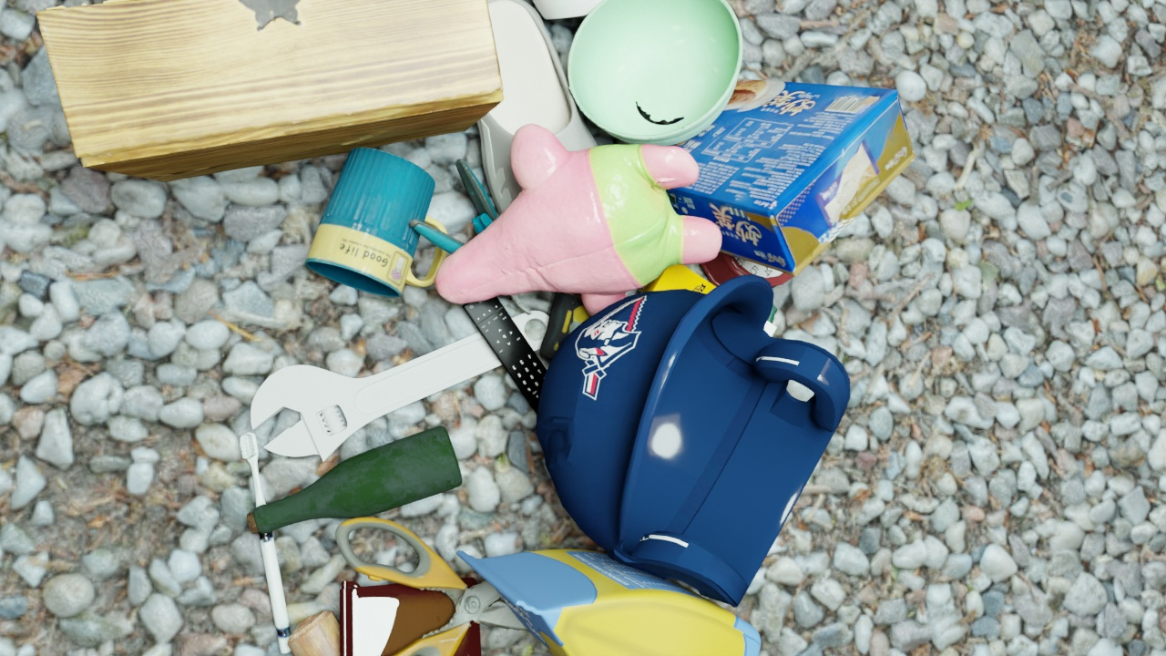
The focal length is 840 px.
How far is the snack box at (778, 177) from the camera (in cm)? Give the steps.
Edges: (727, 254), (892, 89)
Actual size across the view ≈ 20.3 cm
Apparent size = √((892 - 727)² + (254 - 89)²) = 233 px
Depth = focal length · actual size / apparent size = 840 · 20.3 / 233 = 73.2 cm
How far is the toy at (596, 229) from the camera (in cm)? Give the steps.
Edges: (467, 242), (713, 256)
Actual size across the view ≈ 20.2 cm
Apparent size = √((713 - 467)² + (256 - 242)²) = 246 px
Depth = focal length · actual size / apparent size = 840 · 20.2 / 246 = 69.0 cm
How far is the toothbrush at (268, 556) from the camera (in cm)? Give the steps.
Edges: (245, 432), (289, 652)
Actual size across the view ≈ 18.8 cm
Apparent size = √((289 - 245)² + (652 - 432)²) = 224 px
Depth = focal length · actual size / apparent size = 840 · 18.8 / 224 = 70.5 cm
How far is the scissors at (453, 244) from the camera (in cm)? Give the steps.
Edges: (460, 159), (477, 321)
Actual size across the view ≈ 14.3 cm
Apparent size = √((477 - 460)² + (321 - 159)²) = 163 px
Depth = focal length · actual size / apparent size = 840 · 14.3 / 163 = 73.7 cm
